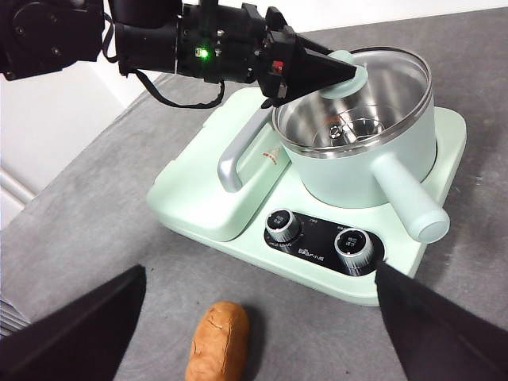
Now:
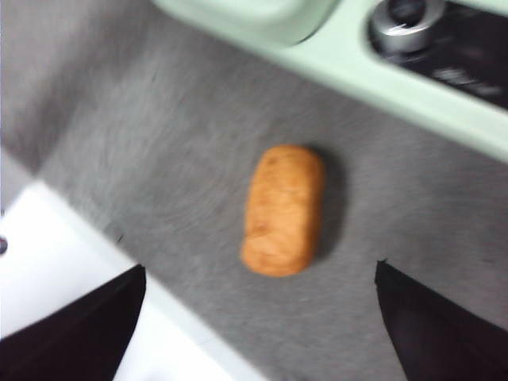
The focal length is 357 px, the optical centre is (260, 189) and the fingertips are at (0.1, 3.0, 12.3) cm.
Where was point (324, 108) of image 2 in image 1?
[254, 280]
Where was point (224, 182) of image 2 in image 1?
[186, 335]
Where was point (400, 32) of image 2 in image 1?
[278, 230]
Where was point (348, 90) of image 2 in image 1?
[260, 265]
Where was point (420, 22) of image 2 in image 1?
[286, 225]
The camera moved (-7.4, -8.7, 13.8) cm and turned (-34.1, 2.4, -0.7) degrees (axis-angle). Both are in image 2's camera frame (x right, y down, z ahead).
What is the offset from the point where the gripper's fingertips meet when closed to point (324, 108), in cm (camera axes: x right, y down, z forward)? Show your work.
Match in image 1: (254, 280)
Lens distortion: small
Without the rotation = (254, 280) rotated by (34.1, -2.4, 0.7) degrees = (238, 60)
Disparity in x = 238 - 324 = -86 px
Pixels from centre = 238 - 260 = -22 px
Depth = (focal length · move right - pixels from centre · move ahead) / disparity = (357 · (-7.4) - (-22) · 13.8) / (-86) = (-2641.8 - (-303.6)) / (-86) = -2338.2 / (-86) = 27.2 cm
Right of the camera = (x - centre x) · depth / focal length = (324 - 260) · 27.2 / 357 = 4.9 cm
Down from the camera = (y - centre y) · depth / focal length = (108 - 189) · 27.2 / 357 = -6.2 cm
Offset = (right, down, depth) - fingertips = (4.9, -6.2, 27.2) - (0.1, 3.0, 12.3) = (4.8, -9.2, 14.9) cm
Would the fingertips close on that exact spot? no
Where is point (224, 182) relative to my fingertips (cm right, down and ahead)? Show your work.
Match in image 1: (186, 335)
Lens distortion: small
Without the rotation = (186, 335) rotated by (34.1, -2.4, 0.7) degrees = (174, 113)
Disparity in y = 113 - 182 = -69 px
Pixels from centre = 113 - 189 = -76 px
Depth = (focal length · move down - pixels from centre · move ahead) / disparity = (357 · (-8.7) - (-76) · 13.8) / (-69) = (-3105.9 - (-1048.8)) / (-69) = -2057.1 / (-69) = 29.8 cm
Right of the camera = (x - centre x) · depth / focal length = (224 - 260) · 29.8 / 357 = -3.0 cm
Down from the camera = (y - centre y) · depth / focal length = (182 - 189) · 29.8 / 357 = -0.6 cm
Offset = (right, down, depth) - fingertips = (-3.0, -0.6, 29.8) - (0.1, 3.0, 12.3) = (-3.1, -3.6, 17.5) cm
Would the fingertips close on that exact spot? no
